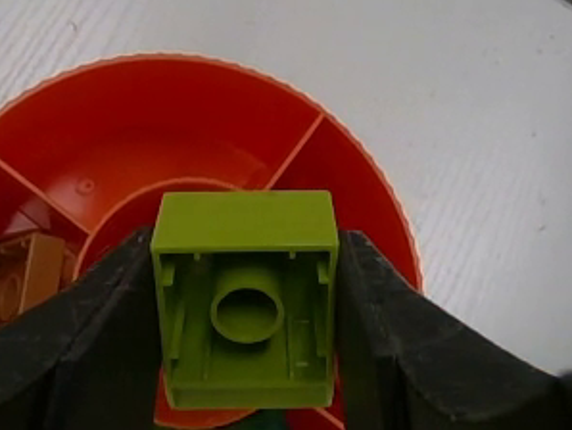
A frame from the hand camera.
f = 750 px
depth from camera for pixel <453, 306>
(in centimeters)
roughly 34.0 centimeters
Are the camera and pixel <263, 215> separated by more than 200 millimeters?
no
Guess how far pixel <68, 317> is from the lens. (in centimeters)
roughly 9.8 centimeters
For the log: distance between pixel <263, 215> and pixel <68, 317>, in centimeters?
roughly 4.5 centimeters
